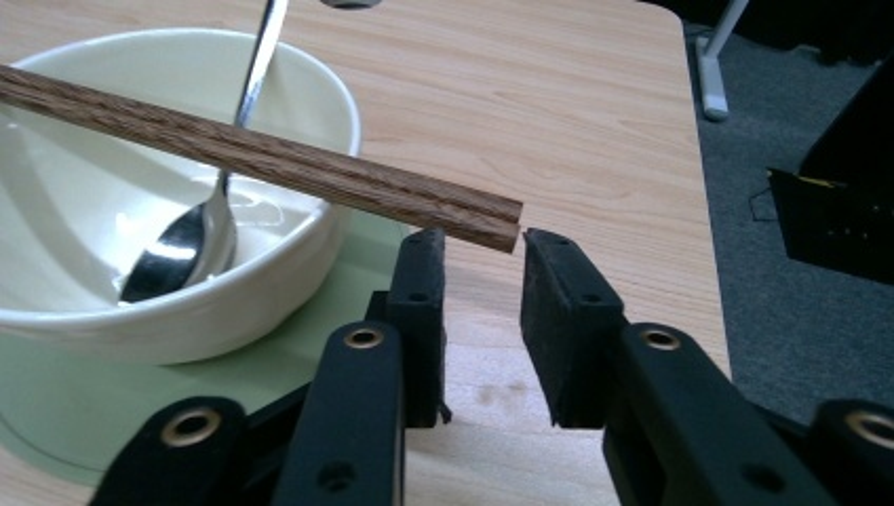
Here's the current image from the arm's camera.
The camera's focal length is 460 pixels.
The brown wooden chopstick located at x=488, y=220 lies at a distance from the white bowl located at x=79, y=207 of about 14.9 cm.
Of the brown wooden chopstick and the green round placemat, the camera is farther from the green round placemat.
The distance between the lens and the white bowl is 16.2 cm.
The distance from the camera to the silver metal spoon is 15.3 cm.
